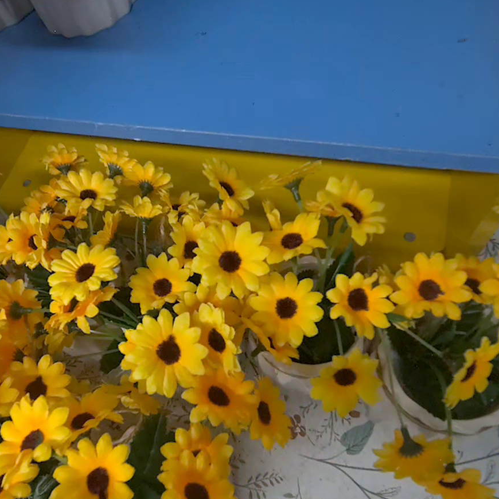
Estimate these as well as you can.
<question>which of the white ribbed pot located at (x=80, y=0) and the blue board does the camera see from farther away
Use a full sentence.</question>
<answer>Of the white ribbed pot located at (x=80, y=0) and the blue board, the one farther from the camera is the white ribbed pot.</answer>
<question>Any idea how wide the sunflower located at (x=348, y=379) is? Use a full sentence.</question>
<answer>A gripper closing on the sunflower located at (x=348, y=379) needs an opening of about 1.4 inches.</answer>
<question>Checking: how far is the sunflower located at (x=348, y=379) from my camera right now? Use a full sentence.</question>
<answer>Relative to the camera, the sunflower located at (x=348, y=379) sits at a depth of 8.1 inches.</answer>
